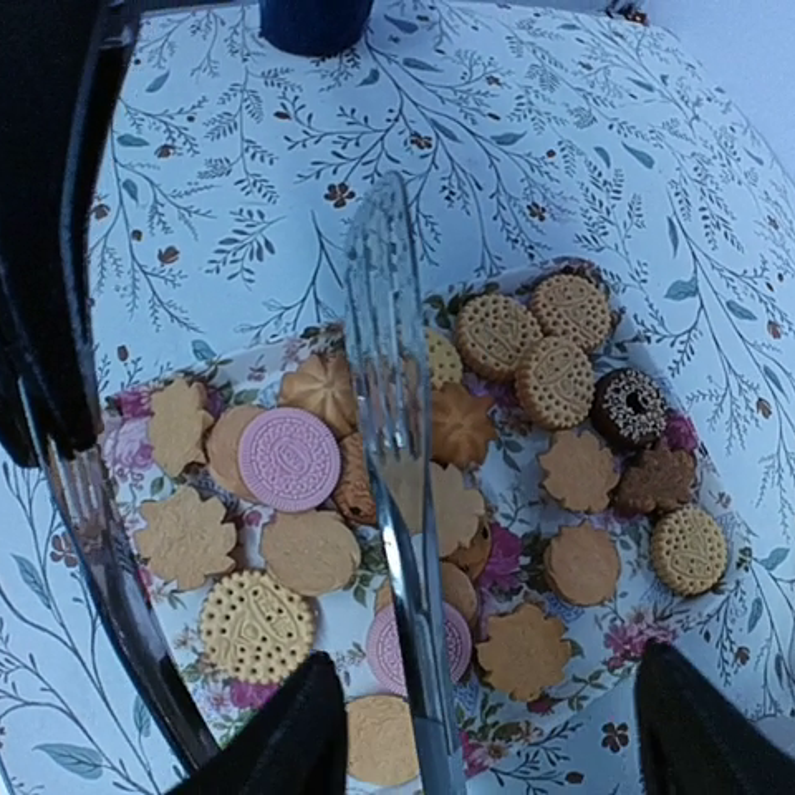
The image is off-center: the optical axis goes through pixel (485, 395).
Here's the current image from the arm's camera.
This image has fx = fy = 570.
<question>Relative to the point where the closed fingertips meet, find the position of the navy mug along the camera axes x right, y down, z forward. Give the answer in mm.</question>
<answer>(-115, -309, 235)</answer>
